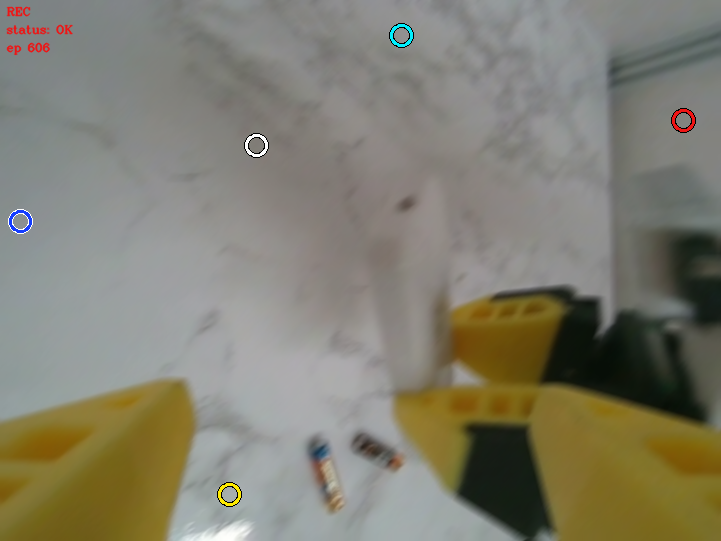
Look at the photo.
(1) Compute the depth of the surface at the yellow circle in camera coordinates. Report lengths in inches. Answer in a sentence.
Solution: Relative to the camera, the surface at the yellow circle sits at a depth of 9 inches.
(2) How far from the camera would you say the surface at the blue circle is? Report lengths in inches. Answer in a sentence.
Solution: The range from the camera to the surface at the blue circle is 7 inches.
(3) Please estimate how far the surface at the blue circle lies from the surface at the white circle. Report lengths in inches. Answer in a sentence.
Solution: A string stretched from the surface at the blue circle to the surface at the white circle would measure 5 inches.
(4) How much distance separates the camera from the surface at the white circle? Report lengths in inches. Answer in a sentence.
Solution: Looking through the camera, the surface at the white circle is about 9 inches away.
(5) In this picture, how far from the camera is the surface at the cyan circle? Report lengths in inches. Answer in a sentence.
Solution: The surface at the cyan circle sits 13 inches from the camera.
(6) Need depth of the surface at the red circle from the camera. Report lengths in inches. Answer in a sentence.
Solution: The distance from the camera to the surface at the red circle is 26 inches.
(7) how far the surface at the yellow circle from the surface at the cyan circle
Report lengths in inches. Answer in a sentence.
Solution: A string stretched from the surface at the yellow circle to the surface at the cyan circle would measure 13 inches.
